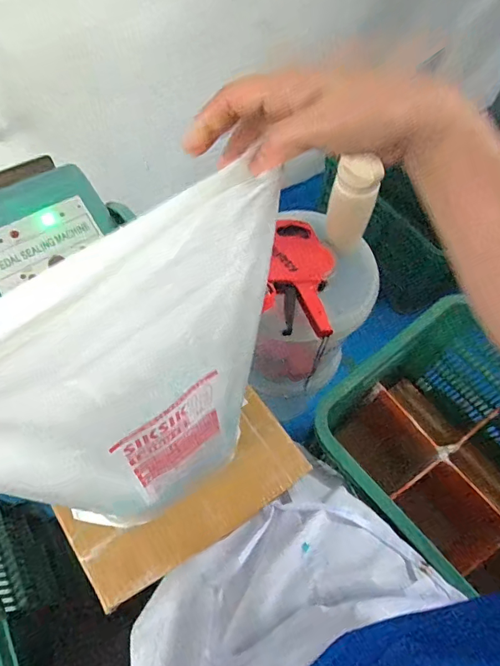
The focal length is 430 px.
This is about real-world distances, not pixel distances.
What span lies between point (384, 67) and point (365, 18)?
152mm

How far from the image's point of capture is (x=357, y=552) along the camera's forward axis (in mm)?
481

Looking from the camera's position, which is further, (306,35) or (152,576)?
(306,35)

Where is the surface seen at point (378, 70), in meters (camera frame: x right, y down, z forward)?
(0.361, -0.736, 1.202)

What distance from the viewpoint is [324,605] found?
1.421 feet

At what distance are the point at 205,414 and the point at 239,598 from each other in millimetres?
244

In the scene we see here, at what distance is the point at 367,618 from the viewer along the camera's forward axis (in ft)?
1.237

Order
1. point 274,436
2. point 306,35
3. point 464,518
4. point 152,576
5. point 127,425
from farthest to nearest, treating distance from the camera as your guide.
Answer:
1. point 306,35
2. point 464,518
3. point 274,436
4. point 152,576
5. point 127,425

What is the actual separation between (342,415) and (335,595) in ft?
1.218

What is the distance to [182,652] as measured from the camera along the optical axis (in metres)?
0.434

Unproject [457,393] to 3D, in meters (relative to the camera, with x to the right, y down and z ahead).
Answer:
(0.407, 0.119, 0.841)

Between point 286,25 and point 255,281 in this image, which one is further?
point 286,25

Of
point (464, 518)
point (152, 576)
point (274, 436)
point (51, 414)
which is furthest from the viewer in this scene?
point (464, 518)

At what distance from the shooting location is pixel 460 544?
0.685m

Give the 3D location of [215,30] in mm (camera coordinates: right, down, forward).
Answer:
(-79, -706, 999)

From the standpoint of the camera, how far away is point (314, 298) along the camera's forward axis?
2.272 ft

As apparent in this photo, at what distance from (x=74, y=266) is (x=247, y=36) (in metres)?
1.042

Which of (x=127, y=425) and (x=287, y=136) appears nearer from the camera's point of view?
(x=287, y=136)

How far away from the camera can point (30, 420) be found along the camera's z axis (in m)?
0.220

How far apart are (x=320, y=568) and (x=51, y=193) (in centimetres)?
52.6

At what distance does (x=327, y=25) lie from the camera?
3.546 feet

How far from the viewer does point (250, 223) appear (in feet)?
0.845

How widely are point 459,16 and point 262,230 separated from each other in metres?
1.341
